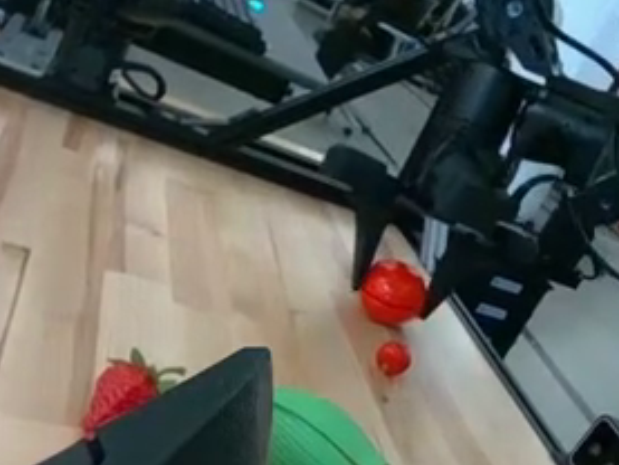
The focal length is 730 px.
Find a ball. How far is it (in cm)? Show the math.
Location: (394, 291)
Edge pixels: (363, 284), (422, 303)
Size in pixels = sqrt((422 - 363)^2 + (303 - 284)^2) = 62 px
Physical size ≈ 5.0 cm
Distance = focal length * physical size / size in pixels = 730 * 5.0 / 62 = 58.9 cm
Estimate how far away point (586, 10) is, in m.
3.644
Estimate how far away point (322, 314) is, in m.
0.564
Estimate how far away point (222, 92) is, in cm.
95.2
